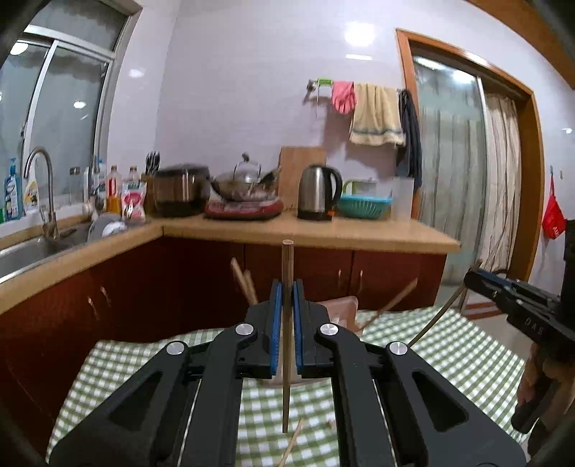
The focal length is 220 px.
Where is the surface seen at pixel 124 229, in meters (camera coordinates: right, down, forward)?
(-0.616, -0.011, 0.669)

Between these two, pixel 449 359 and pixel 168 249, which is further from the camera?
pixel 168 249

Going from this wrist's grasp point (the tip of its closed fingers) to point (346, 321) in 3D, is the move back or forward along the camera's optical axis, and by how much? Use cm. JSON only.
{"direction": "forward", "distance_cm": 25.2}

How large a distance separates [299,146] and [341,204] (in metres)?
0.437

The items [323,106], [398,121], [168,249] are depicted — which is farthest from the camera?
[323,106]

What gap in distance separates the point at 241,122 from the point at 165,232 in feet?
2.633

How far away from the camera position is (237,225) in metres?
0.788

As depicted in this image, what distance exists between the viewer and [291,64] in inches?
41.83

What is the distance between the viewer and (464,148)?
1.211m

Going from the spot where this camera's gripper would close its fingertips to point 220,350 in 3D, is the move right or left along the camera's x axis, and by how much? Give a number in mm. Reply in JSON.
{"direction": "left", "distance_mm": 21}

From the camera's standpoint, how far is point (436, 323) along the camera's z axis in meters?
0.483

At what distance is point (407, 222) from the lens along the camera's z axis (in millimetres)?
955

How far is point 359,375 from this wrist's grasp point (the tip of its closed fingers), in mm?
82

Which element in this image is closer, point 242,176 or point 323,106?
point 242,176

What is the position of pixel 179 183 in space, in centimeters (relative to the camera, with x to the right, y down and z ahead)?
(-47.0, -21.1, 86.2)

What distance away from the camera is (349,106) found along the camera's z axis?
979 millimetres

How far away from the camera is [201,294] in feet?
2.680

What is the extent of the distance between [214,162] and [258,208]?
2.073 feet

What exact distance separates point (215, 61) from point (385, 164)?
1.294 m

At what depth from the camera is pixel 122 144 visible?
1000mm

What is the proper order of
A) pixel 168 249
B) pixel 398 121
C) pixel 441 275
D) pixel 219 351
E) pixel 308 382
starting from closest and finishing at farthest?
pixel 219 351
pixel 308 382
pixel 441 275
pixel 168 249
pixel 398 121

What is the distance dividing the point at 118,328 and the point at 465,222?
213.7 cm

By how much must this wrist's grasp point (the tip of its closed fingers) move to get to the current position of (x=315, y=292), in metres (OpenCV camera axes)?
(0.094, 0.173, 0.610)

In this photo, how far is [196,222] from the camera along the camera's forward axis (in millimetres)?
834

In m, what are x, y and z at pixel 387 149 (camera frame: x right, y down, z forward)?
(0.557, -0.461, 1.097)

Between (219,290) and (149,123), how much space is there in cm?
128.5
